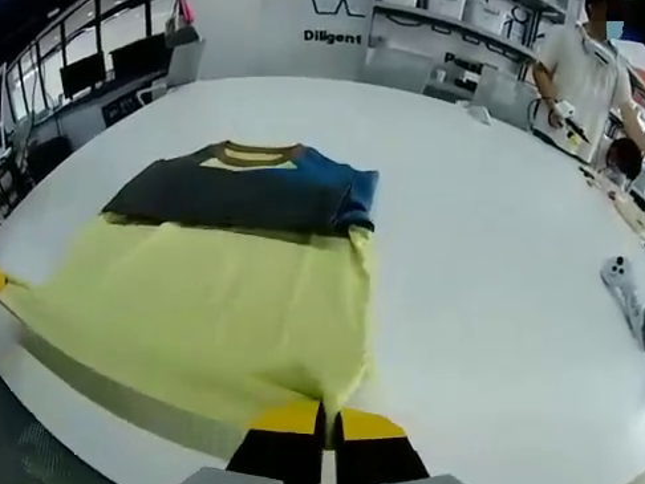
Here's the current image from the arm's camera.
Query: depth of the surface at (136, 163)
Answer in centimetres. Tell me briefly.
Result: Looks like 40.7 centimetres.
Query: Seen from the camera, which is farther off, the surface at (254, 342) or the surface at (374, 177)? Tell me briefly.
Result: the surface at (374, 177)
Query: Compute the depth of the surface at (275, 431) in camera coordinates. Answer in centimetres. Tell me briefly.
Result: The depth is 7.5 centimetres.
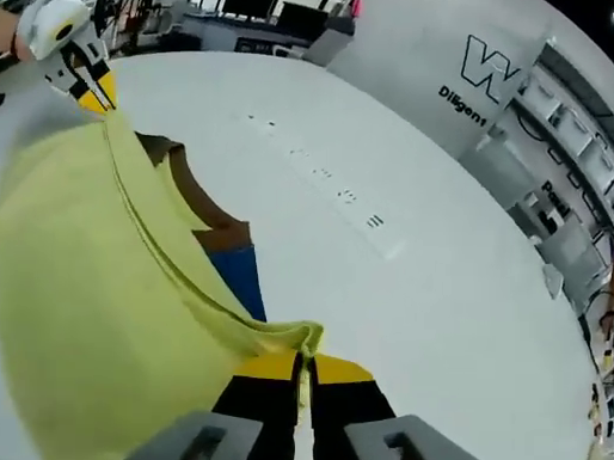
Query: depth of the surface at (344, 245)
Answer in centimetres. Tell me briefly.
Result: Looks like 23.1 centimetres.
Query: Seen from the camera, which is farther off, the surface at (304, 104) or the surface at (490, 122)? Tell me briefly.
Result: the surface at (490, 122)
Query: Compute the depth of the surface at (329, 98) in camera coordinates. Answer in centimetres. Tell me briefly.
Result: The depth is 54.8 centimetres.
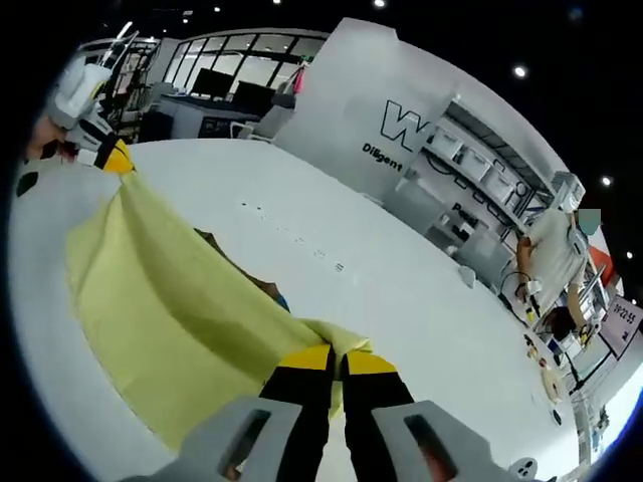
Query: depth of the surface at (224, 186)
Answer in centimetres. Tell me briefly.
Result: Looks like 41.3 centimetres.
Query: Seen from the camera, which is farther off, the surface at (427, 213) or the surface at (397, 146)? Tell me briefly.
Result: the surface at (397, 146)
Query: Compute the depth of the surface at (489, 175) in camera coordinates. Answer in centimetres. Tell me briefly.
Result: The depth is 150.5 centimetres.
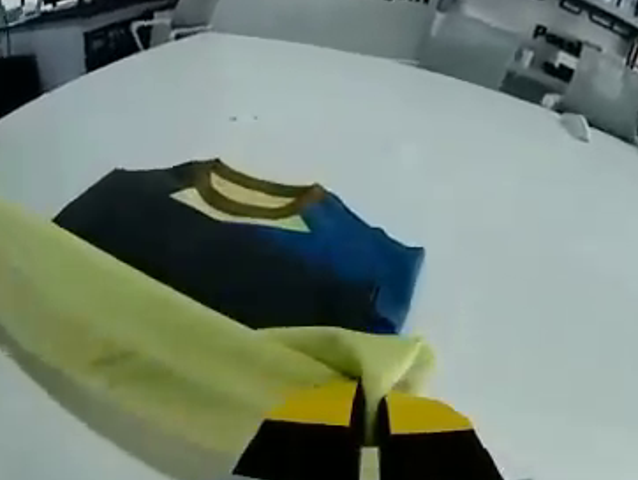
Query: depth of the surface at (561, 156)
Answer in centimetres. Tell me briefly.
Result: Looks like 59.4 centimetres.
Query: Seen from the camera, which is farther off, the surface at (515, 456) or the surface at (550, 322)? Tell me briefly.
Result: the surface at (550, 322)
Query: Compute the depth of the surface at (113, 126) in camera coordinates. Answer in centimetres. Tell me briefly.
Result: The depth is 48.2 centimetres.
